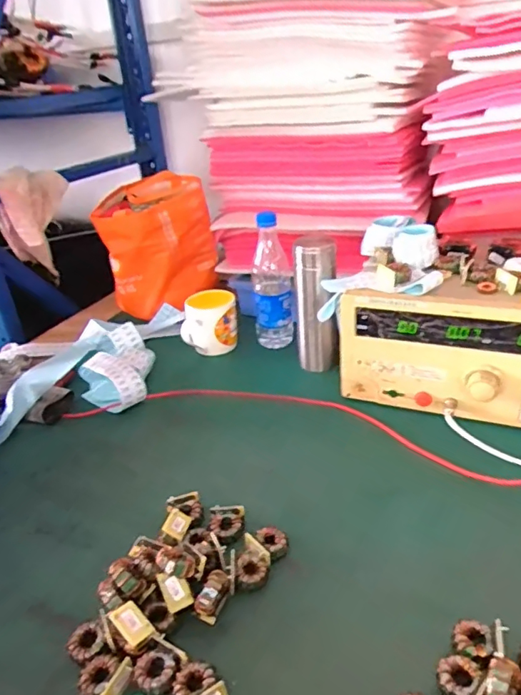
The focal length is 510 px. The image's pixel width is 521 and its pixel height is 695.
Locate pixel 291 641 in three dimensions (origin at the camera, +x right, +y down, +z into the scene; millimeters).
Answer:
(27, 258, 445)

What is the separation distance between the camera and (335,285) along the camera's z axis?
0.687 m

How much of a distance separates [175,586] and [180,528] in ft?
0.223

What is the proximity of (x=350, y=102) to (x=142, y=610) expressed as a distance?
0.800 m

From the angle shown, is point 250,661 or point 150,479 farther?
point 150,479

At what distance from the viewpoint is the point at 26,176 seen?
0.891m

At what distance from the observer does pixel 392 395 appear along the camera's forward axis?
0.687m

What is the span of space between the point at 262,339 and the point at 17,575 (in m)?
0.517

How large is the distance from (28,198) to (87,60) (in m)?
0.462

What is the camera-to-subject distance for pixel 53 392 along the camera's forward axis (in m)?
0.742

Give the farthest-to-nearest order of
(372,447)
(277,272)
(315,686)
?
(277,272), (372,447), (315,686)

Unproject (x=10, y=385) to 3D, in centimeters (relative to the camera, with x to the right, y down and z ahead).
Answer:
(-36.4, 5.6, 73.7)

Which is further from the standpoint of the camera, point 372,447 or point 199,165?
point 199,165

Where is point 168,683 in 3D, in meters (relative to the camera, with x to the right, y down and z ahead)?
(-0.073, 0.265, 0.399)

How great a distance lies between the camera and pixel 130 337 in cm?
82.5

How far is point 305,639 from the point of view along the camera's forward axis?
0.447 meters

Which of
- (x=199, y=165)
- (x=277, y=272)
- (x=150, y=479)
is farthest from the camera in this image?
(x=199, y=165)

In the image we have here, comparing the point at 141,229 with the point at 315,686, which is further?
the point at 141,229

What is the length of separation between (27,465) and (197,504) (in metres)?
0.257

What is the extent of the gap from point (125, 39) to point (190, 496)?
1033 millimetres

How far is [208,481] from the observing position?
0.652 metres

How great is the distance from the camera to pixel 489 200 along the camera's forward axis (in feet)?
2.556

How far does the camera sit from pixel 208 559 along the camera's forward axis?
480mm
